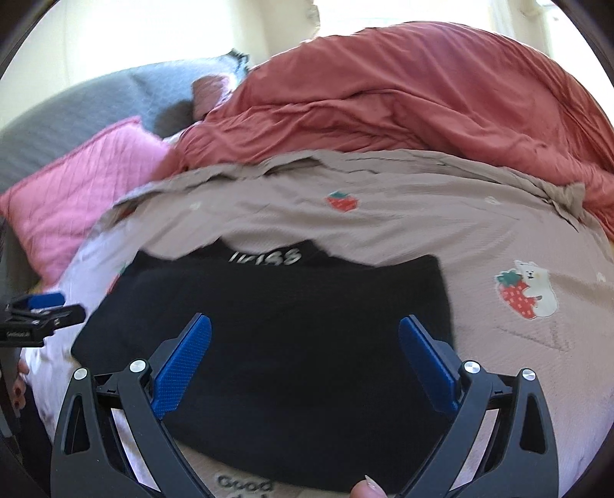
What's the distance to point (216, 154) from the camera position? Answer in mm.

549 mm

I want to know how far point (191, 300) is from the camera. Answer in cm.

23.0 cm

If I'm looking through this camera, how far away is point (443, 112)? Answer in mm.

373 mm

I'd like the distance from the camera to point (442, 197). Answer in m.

0.336 m

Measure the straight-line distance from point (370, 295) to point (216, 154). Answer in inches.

21.1 in

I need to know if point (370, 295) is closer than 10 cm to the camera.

nope

